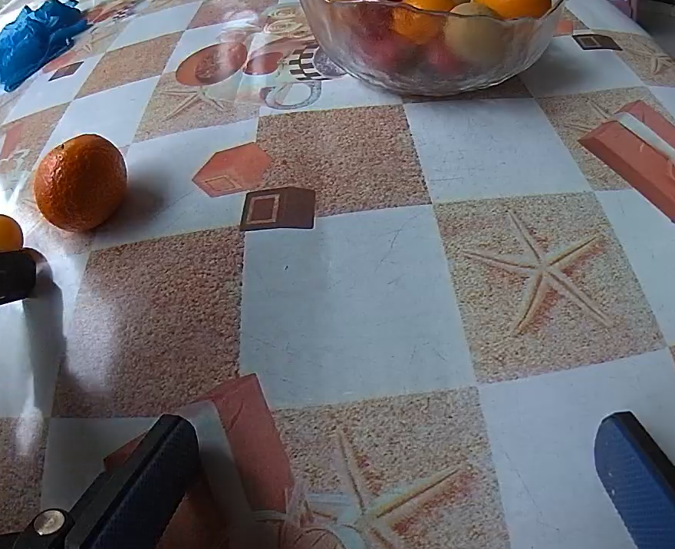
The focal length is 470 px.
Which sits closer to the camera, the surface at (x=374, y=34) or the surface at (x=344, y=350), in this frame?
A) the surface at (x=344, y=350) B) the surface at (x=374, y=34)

A

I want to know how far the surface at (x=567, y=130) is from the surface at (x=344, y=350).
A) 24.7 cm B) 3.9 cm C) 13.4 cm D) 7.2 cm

C

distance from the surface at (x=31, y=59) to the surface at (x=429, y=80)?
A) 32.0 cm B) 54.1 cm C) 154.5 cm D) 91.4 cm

A

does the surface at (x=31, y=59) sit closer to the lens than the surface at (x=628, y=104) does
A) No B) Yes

A

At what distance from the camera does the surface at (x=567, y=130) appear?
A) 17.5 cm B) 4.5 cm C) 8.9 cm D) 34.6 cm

A

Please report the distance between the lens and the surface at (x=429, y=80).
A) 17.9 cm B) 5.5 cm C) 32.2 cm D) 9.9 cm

A

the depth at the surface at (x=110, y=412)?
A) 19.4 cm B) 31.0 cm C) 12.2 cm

C

